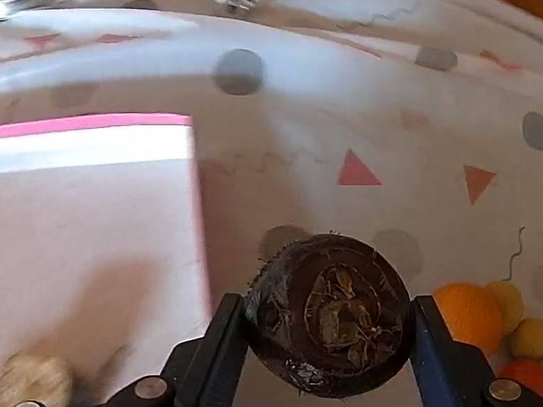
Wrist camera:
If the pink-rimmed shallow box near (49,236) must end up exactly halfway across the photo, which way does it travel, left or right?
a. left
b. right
b
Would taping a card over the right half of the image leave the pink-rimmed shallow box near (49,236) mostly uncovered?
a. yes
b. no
a
